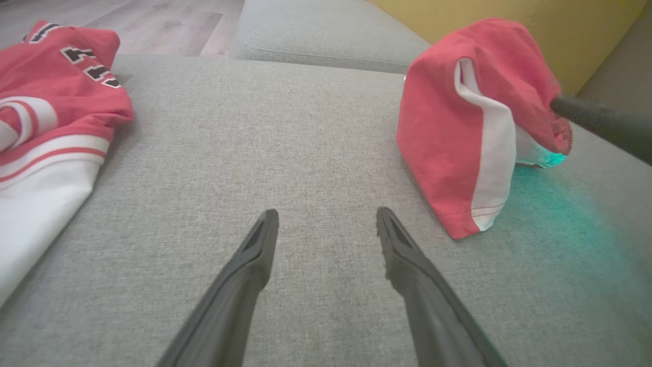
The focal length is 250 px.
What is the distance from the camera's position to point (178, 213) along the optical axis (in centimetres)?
15.3

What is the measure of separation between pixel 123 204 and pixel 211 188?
0.053m

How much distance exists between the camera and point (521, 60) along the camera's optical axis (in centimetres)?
20.5

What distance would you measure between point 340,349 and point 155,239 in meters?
0.118

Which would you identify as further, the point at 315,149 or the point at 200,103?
the point at 200,103

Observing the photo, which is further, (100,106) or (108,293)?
(100,106)

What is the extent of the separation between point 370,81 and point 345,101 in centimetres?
8.8

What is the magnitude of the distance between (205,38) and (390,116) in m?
1.658

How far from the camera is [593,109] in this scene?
0.442 feet

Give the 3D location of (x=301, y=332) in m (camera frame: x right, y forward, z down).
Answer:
(-0.012, 0.124, 0.069)

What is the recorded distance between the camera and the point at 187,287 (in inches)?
5.04

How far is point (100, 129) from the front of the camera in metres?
0.160

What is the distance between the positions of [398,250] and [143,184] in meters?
0.169

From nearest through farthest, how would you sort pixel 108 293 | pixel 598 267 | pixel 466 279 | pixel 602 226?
pixel 108 293, pixel 466 279, pixel 598 267, pixel 602 226

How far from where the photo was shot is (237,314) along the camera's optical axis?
2.62 inches

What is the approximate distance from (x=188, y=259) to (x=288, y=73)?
0.271 meters

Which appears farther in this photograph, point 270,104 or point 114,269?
point 270,104

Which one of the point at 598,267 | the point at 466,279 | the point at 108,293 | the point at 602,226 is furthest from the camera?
the point at 602,226

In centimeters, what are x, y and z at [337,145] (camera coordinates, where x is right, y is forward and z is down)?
(1.0, 21.8, -4.3)

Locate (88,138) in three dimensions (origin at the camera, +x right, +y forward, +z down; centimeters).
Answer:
(-15.3, 15.4, -3.6)

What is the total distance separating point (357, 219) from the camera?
6.64 inches

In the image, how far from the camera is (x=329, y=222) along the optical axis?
0.539 feet

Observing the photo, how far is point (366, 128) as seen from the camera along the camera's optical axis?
0.242 metres
